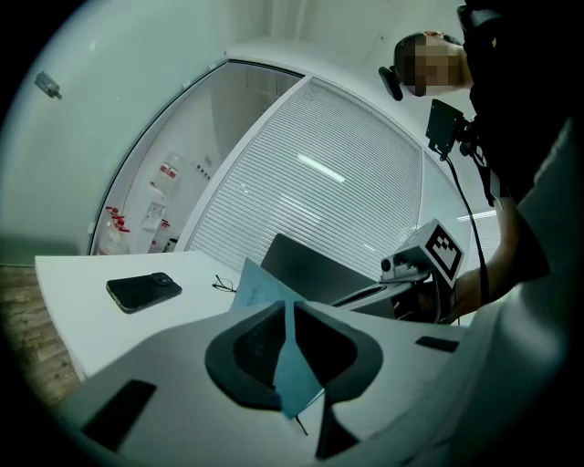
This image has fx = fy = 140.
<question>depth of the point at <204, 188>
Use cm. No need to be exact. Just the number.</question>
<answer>219</answer>
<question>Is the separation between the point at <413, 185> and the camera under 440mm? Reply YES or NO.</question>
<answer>NO</answer>
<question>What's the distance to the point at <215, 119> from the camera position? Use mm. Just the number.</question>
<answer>1522</answer>
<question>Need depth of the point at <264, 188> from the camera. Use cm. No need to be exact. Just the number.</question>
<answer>68</answer>
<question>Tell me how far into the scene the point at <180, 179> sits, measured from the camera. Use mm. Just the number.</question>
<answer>1515</answer>
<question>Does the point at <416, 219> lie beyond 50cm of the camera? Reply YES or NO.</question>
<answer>YES</answer>
